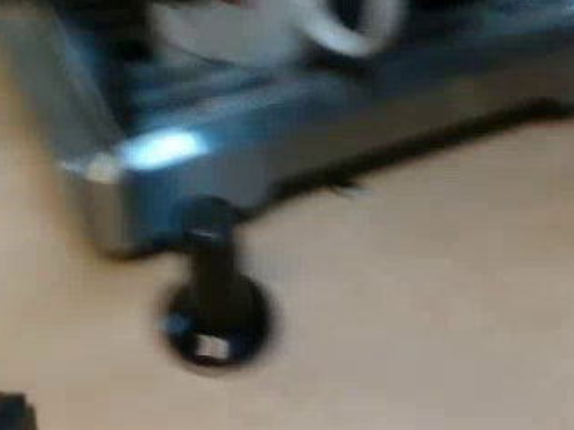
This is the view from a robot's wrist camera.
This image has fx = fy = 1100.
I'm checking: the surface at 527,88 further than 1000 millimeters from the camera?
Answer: No
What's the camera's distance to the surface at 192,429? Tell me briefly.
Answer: 436 millimeters from the camera.
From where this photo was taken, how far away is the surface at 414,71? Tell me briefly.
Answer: I'd say 506 millimeters.
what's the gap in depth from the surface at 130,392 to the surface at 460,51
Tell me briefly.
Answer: The surface at 460,51 sits 68 millimeters further back.
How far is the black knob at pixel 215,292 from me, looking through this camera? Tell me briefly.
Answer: It's 433 millimeters away.
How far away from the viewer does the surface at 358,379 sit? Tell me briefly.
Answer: Its depth is about 453 millimeters.
